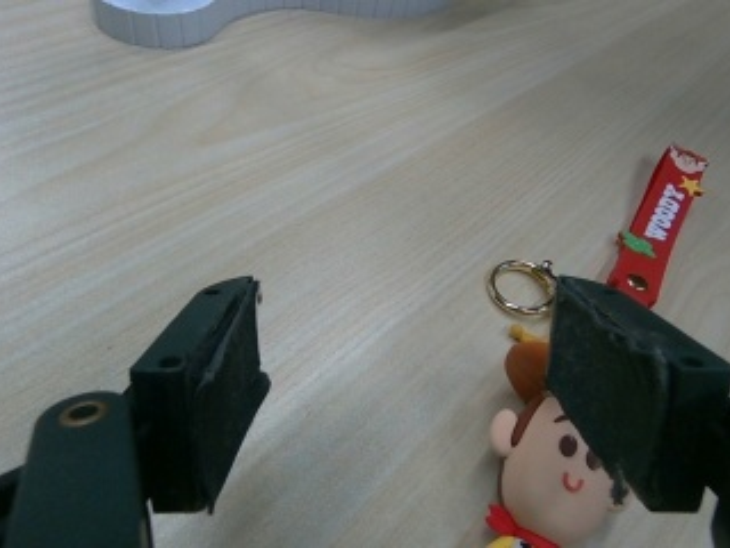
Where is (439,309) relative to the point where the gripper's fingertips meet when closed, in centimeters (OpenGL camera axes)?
(1.4, -0.4, -4.4)

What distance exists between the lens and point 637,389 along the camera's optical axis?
2.74 inches

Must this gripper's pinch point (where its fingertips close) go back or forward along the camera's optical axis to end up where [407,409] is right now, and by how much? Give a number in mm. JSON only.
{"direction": "forward", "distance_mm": 21}

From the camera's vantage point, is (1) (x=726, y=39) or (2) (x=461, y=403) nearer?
(2) (x=461, y=403)

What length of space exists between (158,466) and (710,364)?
0.075 meters

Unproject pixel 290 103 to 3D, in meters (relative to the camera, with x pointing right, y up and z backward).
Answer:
(-0.032, 0.073, -0.212)

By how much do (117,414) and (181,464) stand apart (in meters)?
0.011

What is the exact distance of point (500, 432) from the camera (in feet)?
0.392

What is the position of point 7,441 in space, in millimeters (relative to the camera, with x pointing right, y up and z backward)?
(-82, -38, -112)

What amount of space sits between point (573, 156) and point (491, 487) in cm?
16.1

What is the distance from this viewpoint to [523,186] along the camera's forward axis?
8.07 inches

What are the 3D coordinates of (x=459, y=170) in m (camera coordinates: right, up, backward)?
(0.039, 0.043, -0.204)

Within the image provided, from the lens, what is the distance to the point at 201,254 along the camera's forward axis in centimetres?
15.5

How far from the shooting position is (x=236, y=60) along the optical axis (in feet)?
0.736

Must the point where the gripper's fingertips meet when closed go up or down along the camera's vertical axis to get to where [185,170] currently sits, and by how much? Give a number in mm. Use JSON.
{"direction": "up", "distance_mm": 45}

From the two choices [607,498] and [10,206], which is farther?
[10,206]

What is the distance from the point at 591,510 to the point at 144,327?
0.119m

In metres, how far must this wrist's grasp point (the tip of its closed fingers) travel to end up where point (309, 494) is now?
0.050

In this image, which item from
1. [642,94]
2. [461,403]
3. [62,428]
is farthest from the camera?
[642,94]

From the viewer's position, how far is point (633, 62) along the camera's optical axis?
0.301 m

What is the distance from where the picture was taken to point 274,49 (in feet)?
0.776

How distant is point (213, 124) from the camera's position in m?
0.194

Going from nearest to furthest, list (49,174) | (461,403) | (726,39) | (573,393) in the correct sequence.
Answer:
(573,393) → (461,403) → (49,174) → (726,39)

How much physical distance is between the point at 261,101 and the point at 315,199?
61mm

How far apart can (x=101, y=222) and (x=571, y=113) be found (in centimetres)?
22.0

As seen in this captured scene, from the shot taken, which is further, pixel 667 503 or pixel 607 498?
pixel 607 498

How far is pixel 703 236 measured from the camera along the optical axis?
0.206m
